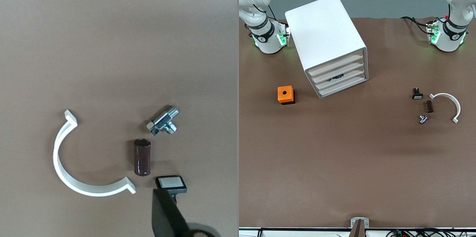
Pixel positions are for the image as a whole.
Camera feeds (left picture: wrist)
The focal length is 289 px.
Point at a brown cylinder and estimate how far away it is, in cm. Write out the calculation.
Pixel: (142, 159)
Edges: (142, 139), (142, 176)
Size in pixels = 176 − 139 = 37 px
Actual size ≈ 6.7 cm
Distance = focal length × actual size ÷ size in pixels = 289 × 6.7 ÷ 37 = 52.3 cm
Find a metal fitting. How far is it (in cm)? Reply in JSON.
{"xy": [165, 120], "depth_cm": 49.1}
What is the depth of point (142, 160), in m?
0.506
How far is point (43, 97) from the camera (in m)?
0.494
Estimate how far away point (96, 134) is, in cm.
51.8
